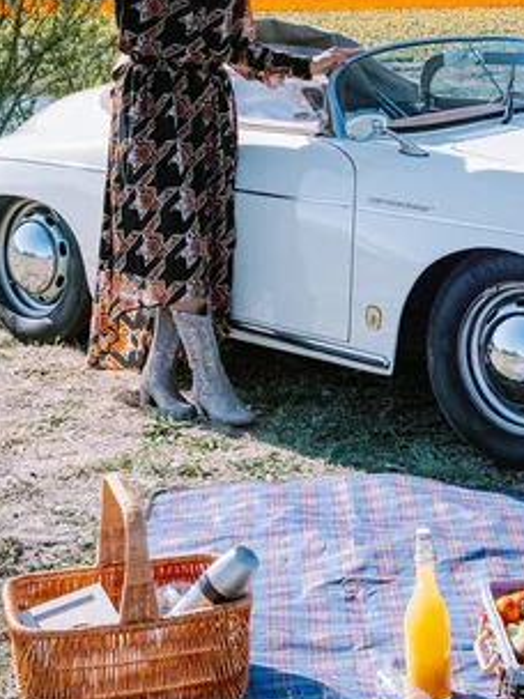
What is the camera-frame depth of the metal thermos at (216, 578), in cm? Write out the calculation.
Opposite edges: (243, 546), (180, 615)
Actual span across the line of sight ≈ 21.4 cm
Apparent span = √((243 − 180)² + (615 − 546)²) = 93 px
Focal length ≈ 1610 px
Distance from the camera = focal length × actual span / apparent span = 1610 × 21.4 / 93 = 370.5 cm
